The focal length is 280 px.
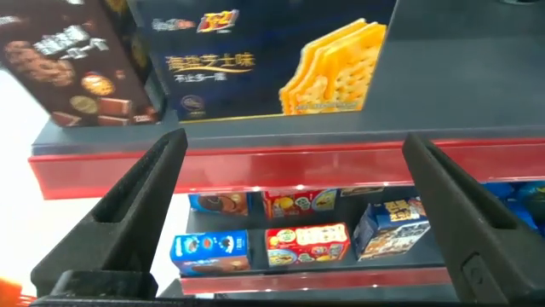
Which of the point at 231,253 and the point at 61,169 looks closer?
the point at 61,169

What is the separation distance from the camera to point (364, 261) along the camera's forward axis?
1.716ft

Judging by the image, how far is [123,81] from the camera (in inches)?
7.24

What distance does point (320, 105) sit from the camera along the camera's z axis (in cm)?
21.0

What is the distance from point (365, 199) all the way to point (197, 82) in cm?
48.9

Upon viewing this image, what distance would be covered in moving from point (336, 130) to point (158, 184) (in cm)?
14.1

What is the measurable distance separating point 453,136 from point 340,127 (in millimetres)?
86

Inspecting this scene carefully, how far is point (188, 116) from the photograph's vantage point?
0.21 metres

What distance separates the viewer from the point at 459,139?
210mm

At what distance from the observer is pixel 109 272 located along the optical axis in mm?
66

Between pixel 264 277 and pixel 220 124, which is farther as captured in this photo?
pixel 264 277

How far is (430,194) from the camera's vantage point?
103 mm

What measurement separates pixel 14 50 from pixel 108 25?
6.0 centimetres

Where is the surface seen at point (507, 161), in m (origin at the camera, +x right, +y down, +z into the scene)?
(0.179, 0.002, 0.214)

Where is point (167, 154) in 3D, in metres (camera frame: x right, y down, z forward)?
(-0.040, -0.001, 0.106)

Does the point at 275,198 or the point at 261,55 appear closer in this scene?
the point at 261,55

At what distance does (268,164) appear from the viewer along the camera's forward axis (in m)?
0.21
